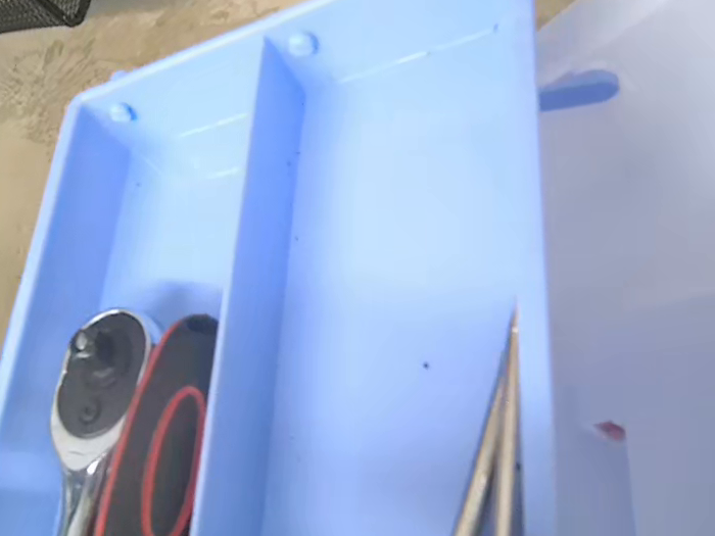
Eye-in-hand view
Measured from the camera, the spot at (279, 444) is 144 millimetres away.
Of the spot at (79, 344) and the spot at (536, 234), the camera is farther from the spot at (79, 344).
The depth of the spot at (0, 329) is 443 millimetres.
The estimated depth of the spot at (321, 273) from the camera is 159 millimetres.
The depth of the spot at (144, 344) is 154 millimetres.
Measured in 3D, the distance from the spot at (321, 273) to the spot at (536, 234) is 61 millimetres.
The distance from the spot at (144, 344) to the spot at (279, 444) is 38 millimetres.
